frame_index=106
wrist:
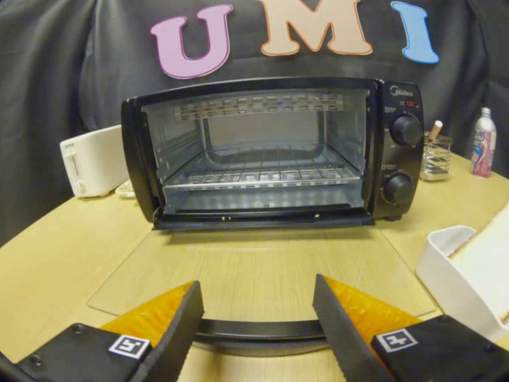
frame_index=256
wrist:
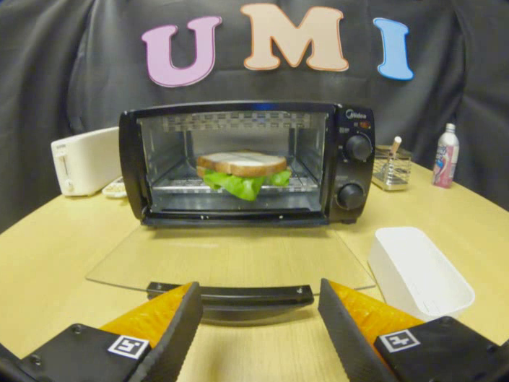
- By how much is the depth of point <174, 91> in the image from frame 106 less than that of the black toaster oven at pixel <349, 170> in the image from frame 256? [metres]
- 0.07m
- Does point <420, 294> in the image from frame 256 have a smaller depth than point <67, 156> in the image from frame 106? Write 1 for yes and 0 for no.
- 1
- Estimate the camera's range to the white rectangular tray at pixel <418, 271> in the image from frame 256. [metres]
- 0.17m
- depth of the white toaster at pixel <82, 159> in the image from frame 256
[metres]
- 0.48m
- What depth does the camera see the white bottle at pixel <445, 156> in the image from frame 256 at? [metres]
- 0.47m
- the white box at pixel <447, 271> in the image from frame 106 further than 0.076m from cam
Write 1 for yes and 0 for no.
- 1
